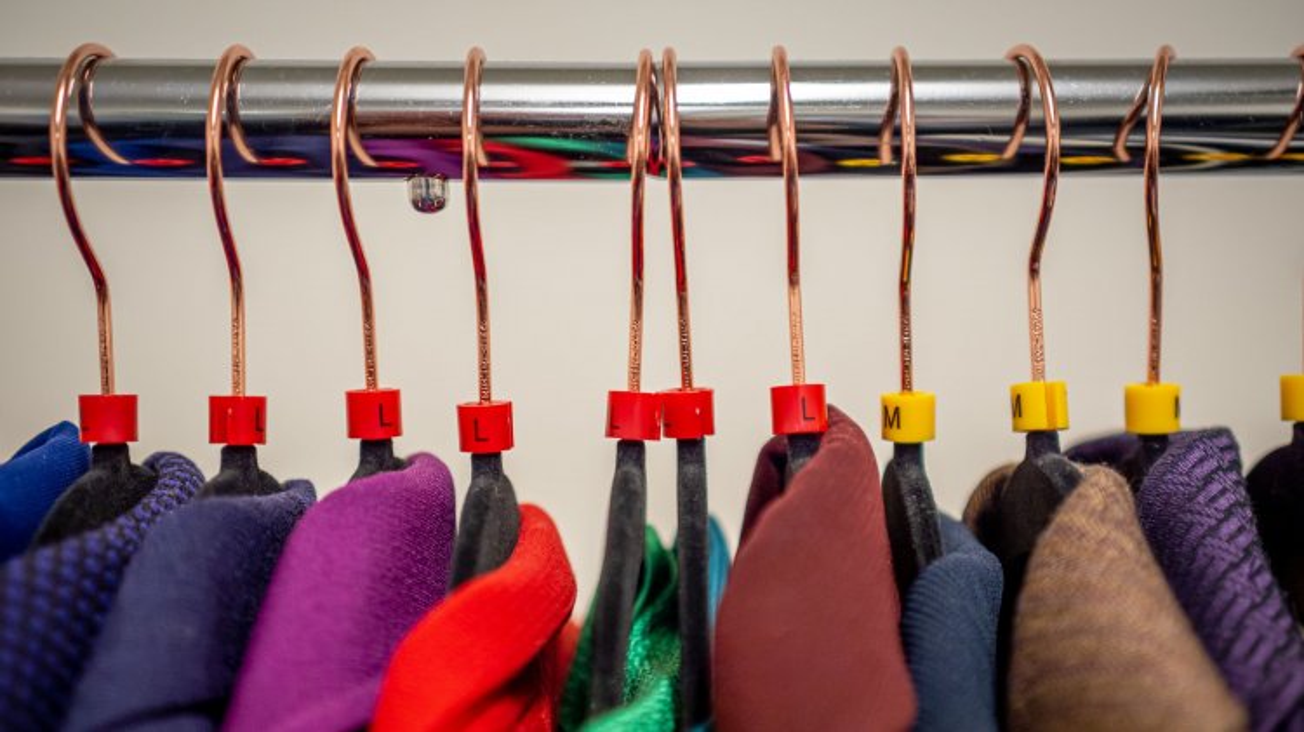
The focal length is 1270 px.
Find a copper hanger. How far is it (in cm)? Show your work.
Location: (628, 452)
Endpoints: (612, 708), (649, 51)
Size in the image = sqrt((649 - 612)**2 + (708 - 51)**2) = 658 px
Physical size ~ 14.7 cm
Distance from the camera = focal length * physical size / size in the image = 1270 * 14.7 / 658 = 28.4 cm
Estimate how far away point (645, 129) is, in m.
0.308
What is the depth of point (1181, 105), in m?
0.323
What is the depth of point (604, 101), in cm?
31.8
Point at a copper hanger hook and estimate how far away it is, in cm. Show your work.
Location: (65, 183)
Endpoints: (68, 54), (103, 392)
Size in the image = sqrt((103 - 68)**2 + (392 - 54)**2) = 340 px
Physical size ~ 8.3 cm
Distance from the camera = focal length * physical size / size in the image = 1270 * 8.3 / 340 = 31.0 cm
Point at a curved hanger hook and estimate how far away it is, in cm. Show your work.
Location: (218, 190)
Endpoints: (225, 51), (235, 395)
Size in the image = sqrt((235 - 225)**2 + (395 - 51)**2) = 344 px
Physical size ~ 8.4 cm
Distance from the camera = focal length * physical size / size in the image = 1270 * 8.4 / 344 = 31.0 cm
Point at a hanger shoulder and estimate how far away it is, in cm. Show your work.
Location: (619, 576)
Endpoints: (602, 712), (633, 440)
Size in the image = sqrt((633 - 602)**2 + (712 - 440)**2) = 274 px
Physical size ~ 6.0 cm
Distance from the camera = focal length * physical size / size in the image = 1270 * 6.0 / 274 = 27.8 cm
